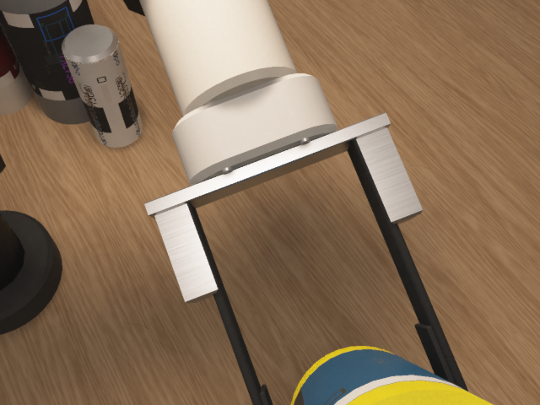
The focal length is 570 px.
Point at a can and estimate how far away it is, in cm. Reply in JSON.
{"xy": [103, 84], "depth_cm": 55.2}
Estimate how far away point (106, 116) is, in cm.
58.8
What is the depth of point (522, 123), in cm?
65.8
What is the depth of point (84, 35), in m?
0.54
